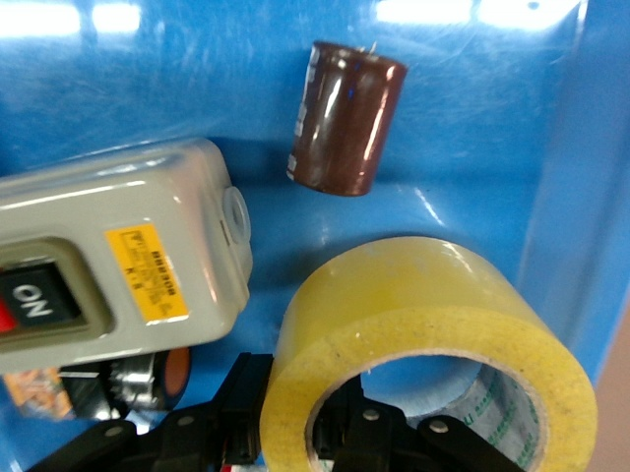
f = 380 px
The physical length of the dark cylinder at x=352, y=86 comes to roughly 4.3 centimeters.
